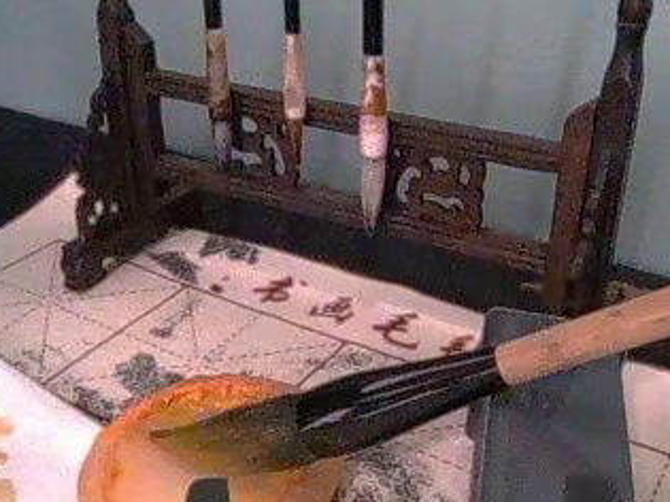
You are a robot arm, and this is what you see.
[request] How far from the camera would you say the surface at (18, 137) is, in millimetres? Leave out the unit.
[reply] 656
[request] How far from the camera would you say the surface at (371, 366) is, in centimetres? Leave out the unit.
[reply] 38
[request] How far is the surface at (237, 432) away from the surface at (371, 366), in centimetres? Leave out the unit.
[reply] 10
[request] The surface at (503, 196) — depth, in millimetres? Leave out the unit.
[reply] 487
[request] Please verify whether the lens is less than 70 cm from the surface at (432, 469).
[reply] Yes.
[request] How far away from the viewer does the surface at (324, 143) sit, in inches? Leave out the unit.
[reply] 22
